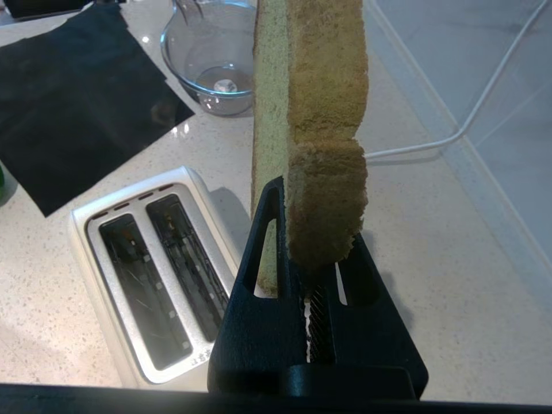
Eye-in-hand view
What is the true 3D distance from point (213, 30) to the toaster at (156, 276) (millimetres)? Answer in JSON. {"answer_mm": 416}
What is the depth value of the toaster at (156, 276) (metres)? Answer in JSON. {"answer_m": 0.305}
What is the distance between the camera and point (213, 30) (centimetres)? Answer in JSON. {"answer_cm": 56.3}
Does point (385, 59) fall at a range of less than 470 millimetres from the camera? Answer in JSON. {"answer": false}
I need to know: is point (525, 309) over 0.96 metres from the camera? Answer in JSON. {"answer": false}
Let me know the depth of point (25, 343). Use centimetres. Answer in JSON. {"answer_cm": 41.3}
